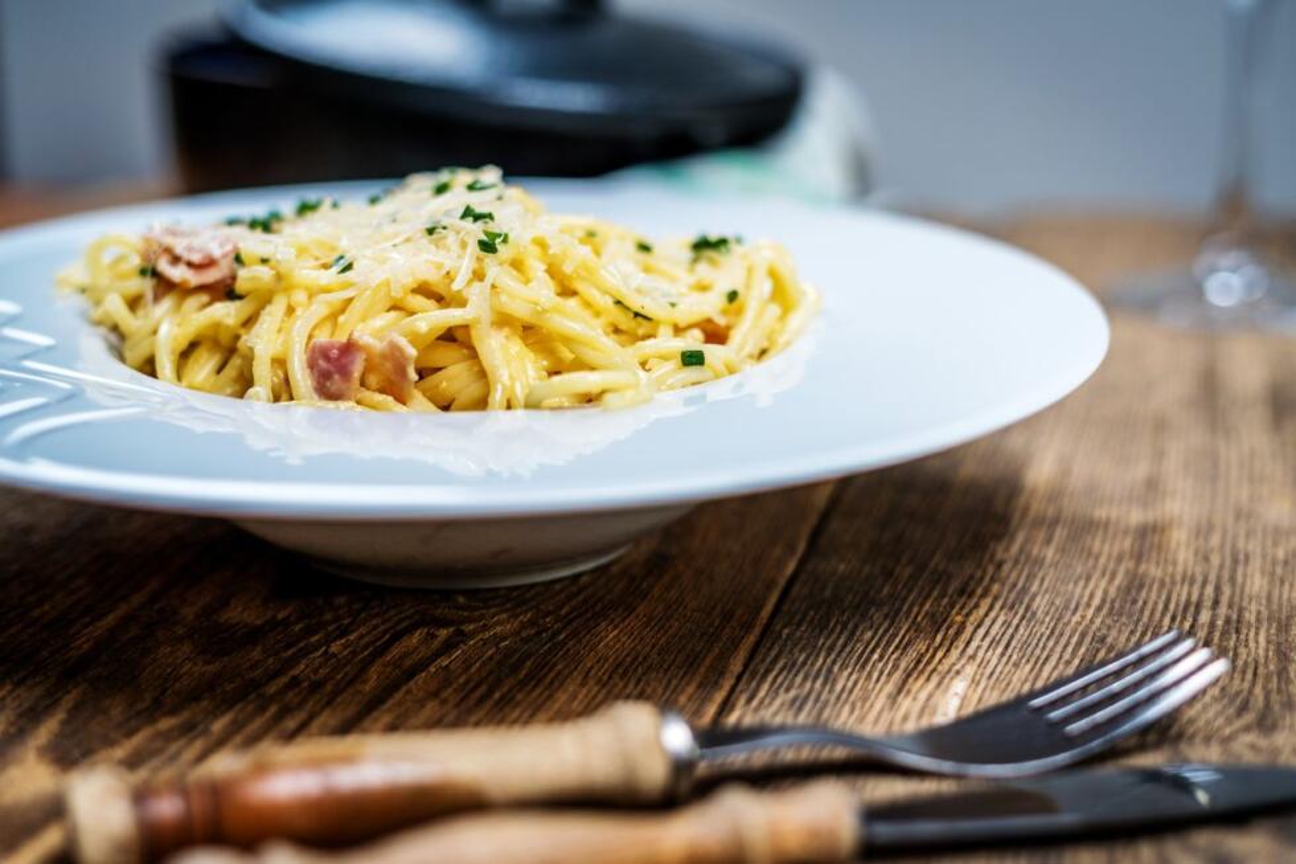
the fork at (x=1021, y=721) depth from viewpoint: 0.375 m
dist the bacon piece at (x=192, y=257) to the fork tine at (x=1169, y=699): 0.240 m
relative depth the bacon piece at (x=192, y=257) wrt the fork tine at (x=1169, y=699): 0.104 m
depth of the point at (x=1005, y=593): 0.443 m
